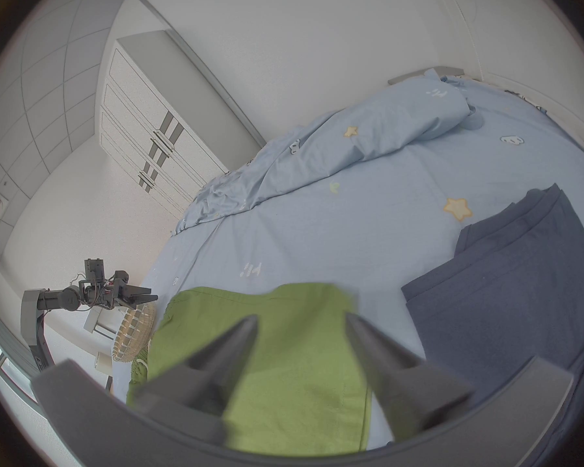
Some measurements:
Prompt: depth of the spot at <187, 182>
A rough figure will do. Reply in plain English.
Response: Looks like 1.42 m.

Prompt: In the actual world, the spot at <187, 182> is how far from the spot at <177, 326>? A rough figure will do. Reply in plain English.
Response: About 1.52 m apart.

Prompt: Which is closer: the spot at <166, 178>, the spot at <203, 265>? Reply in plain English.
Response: Pretty sure it's the spot at <203, 265>.

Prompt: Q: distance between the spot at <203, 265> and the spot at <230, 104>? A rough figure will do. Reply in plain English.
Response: ~1.46 m

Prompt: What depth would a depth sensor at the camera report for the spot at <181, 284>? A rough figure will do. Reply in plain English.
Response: I'd estimate 0.46 m.

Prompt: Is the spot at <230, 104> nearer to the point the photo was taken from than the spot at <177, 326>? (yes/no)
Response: No.

